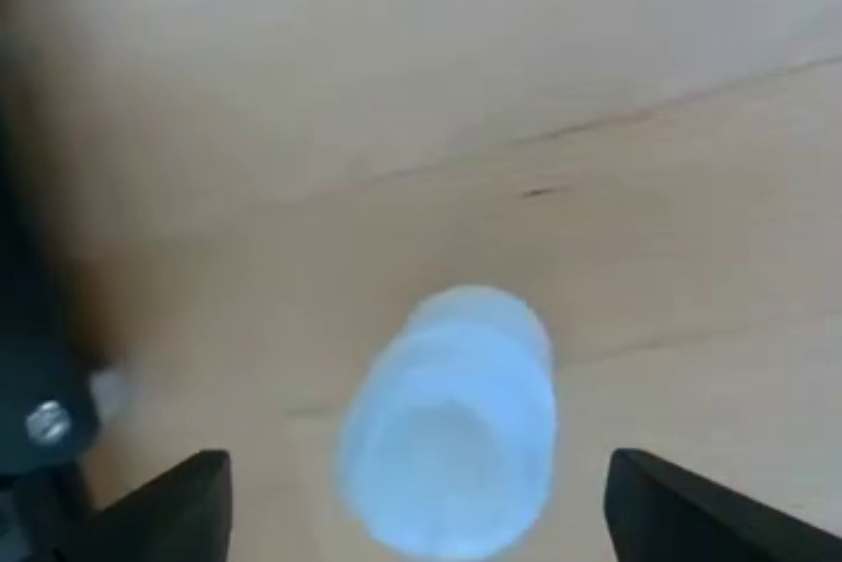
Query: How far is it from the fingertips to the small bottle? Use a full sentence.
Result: Measured at the fingertips, my distance to the small bottle is 1.1 centimeters.
